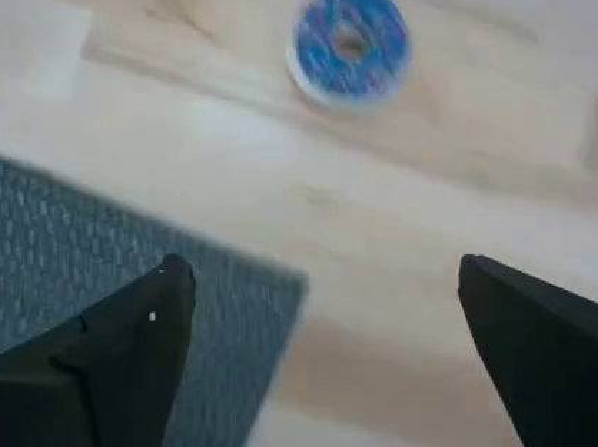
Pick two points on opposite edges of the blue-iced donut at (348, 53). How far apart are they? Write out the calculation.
Actual size ≈ 4.5 cm
Edge pixels: (295, 29), (406, 64)
Size in pixels = √((406 - 295)² + (64 - 29)²) = 116 px
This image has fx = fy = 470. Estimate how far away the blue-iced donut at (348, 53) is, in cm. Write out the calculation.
Distance = focal length · actual size / size in pixels = 470 · 4.5 / 116 = 18.2 cm
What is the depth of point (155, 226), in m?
0.192
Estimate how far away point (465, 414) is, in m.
0.188
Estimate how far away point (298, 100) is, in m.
0.195
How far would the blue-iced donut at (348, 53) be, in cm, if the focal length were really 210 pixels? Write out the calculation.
Distance = focal length · actual size / size in pixels = 210 · 4.5 / 116 = 8.1 cm
